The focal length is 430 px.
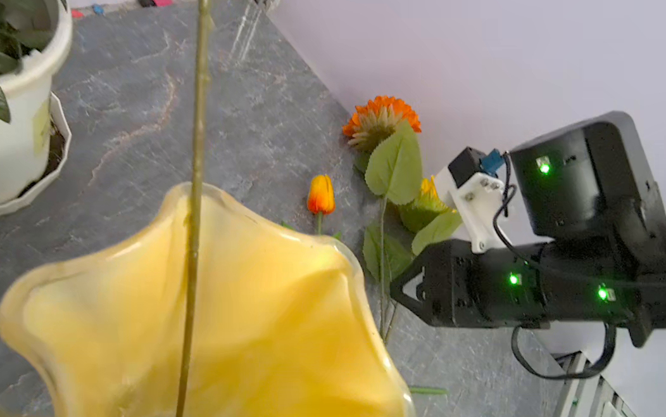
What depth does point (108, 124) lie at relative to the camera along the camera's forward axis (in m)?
0.440

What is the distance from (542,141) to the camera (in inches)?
10.08

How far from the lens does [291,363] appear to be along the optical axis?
20.5 cm

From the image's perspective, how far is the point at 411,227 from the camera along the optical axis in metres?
0.544

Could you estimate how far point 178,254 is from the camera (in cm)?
17.6

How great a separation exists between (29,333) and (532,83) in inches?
21.88

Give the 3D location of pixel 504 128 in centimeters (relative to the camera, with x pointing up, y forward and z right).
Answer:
(9.3, 57.3, 22.2)

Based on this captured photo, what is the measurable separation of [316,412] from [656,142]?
48.6 cm

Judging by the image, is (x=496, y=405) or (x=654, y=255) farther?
(x=496, y=405)

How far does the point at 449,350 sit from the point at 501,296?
227 millimetres

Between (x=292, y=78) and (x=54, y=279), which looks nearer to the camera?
(x=54, y=279)

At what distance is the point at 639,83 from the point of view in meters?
0.474

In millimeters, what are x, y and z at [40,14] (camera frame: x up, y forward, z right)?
(113, 278, -186)

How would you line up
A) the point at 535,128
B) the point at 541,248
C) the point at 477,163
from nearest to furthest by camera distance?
the point at 541,248
the point at 477,163
the point at 535,128

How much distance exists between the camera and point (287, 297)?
0.661 feet

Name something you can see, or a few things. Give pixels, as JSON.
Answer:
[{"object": "pale-yellow vase", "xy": [271, 378]}]

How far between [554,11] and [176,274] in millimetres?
501

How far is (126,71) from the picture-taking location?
48.6 cm
